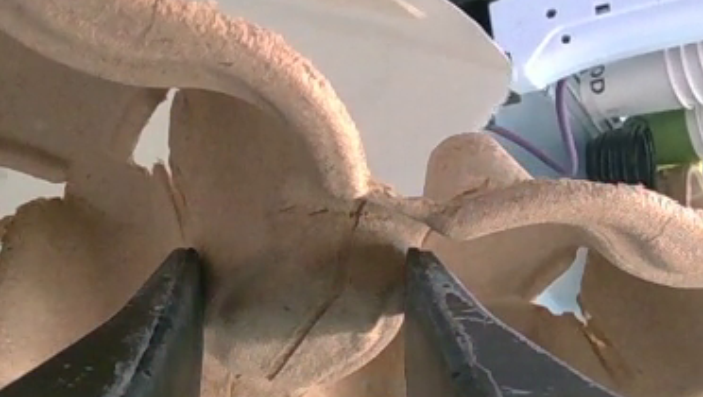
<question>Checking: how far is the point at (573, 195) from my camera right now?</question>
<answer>136 millimetres</answer>
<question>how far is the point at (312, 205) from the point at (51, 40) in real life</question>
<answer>48 millimetres</answer>
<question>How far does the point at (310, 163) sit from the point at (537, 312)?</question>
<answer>77 millimetres</answer>
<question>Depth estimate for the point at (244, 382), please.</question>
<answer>152 millimetres</answer>
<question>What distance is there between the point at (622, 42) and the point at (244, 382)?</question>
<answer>401 millimetres</answer>
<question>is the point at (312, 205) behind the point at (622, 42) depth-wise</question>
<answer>no</answer>
